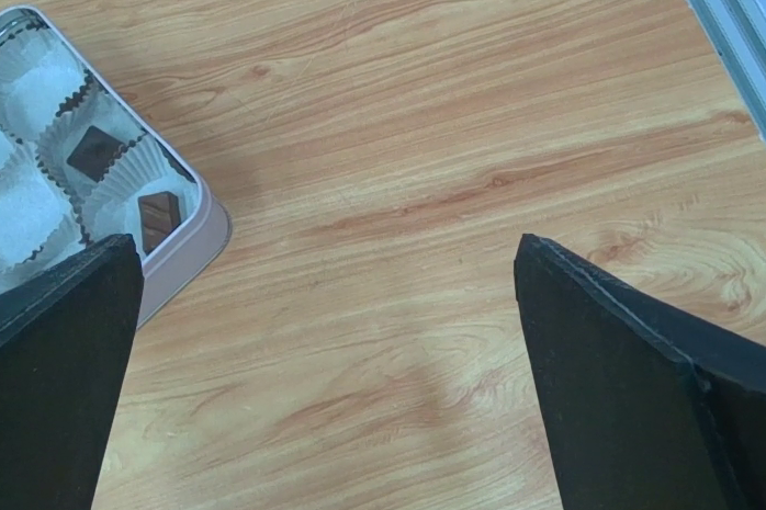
(1) Which side of the brown chocolate @ column 158, row 206 do I put my fingers on to slide it farther from the gripper, left or right, in the camera view?
Solution: right
(2) If the tray @ column 8, row 166 were pushed a little toward the left edge of the frame, would it get farther from the centre?
Solution: yes
(3) Compared with panning right, does panning the camera left carry less or more chance of the tray @ column 8, row 166 blocking the middle of the view?
Solution: more
